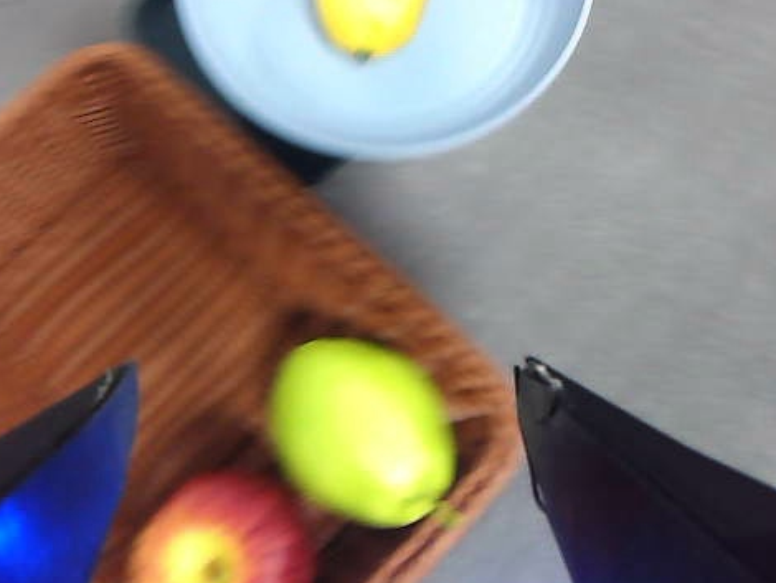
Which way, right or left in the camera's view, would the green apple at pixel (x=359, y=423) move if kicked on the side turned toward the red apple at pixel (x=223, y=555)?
right
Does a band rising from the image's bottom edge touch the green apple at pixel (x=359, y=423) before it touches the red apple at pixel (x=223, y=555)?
no
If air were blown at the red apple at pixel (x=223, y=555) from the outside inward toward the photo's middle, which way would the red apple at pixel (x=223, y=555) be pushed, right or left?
right
